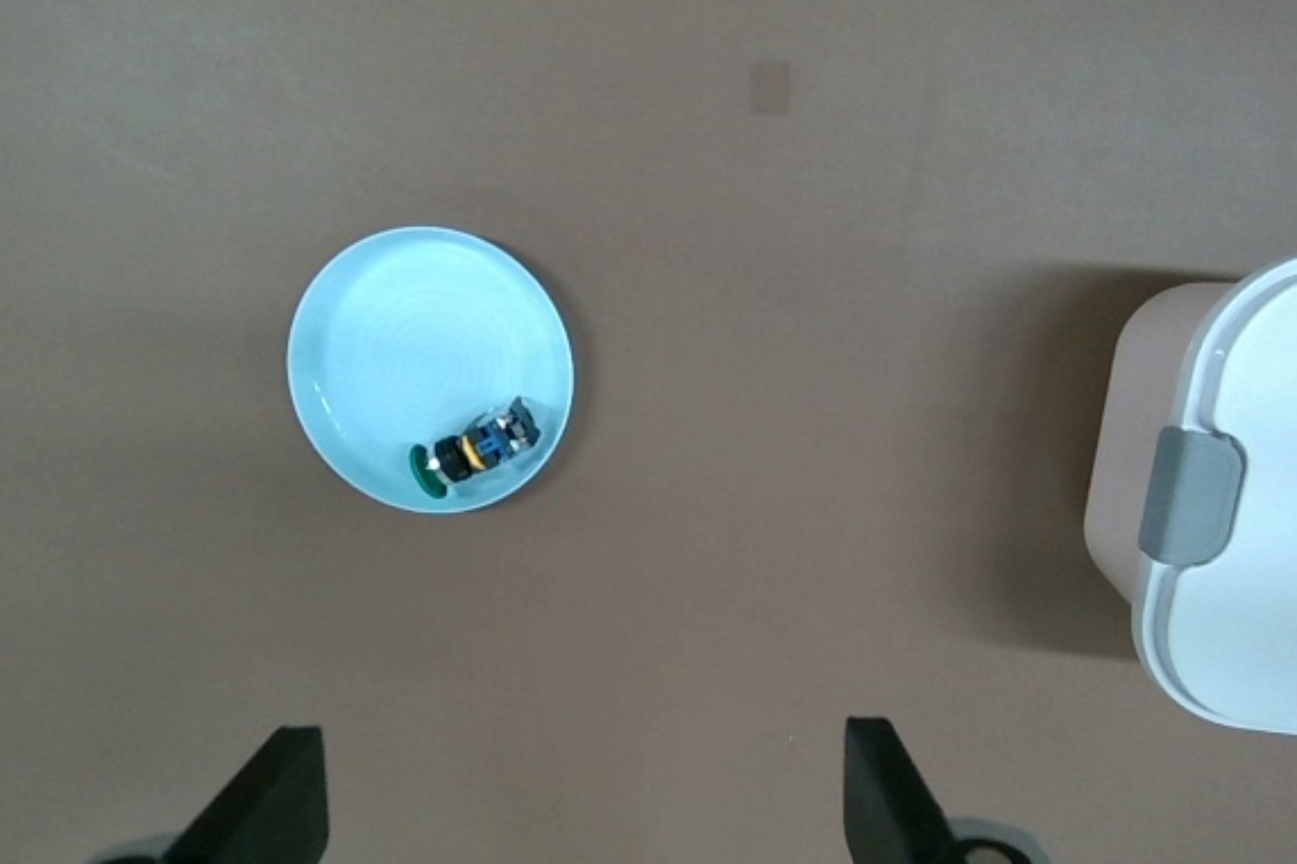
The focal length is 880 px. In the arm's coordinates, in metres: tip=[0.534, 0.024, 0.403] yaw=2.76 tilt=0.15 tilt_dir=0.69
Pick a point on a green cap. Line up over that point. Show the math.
Green cap: at (484, 447)
Spot straight below the gripper: (674, 365)
Error right in the image ≈ -0.117 m
Error up in the image ≈ -0.044 m
Image right, in the arm's axes = (cos(yaw), sin(yaw)) = (cos(2.76), sin(2.76)) = (-0.928, 0.372)
Image up, in the arm's axes = (-sin(yaw), cos(yaw)) = (-0.372, -0.928)
Move = error right × image right + error up × image up = -0.117 × (-0.928, 0.372) + (-0.044) × (-0.372, -0.928) = (0.125, -0.003) m
Goal = tip + move = (0.534, 0.024) + (0.125, -0.003) = (0.659, 0.021) m
Distance to move = √(0.125² + (-0.003)²) = 0.125 m
Lined up before the move (within 0.02 m)? 0.125 ≥ 0.02, so no
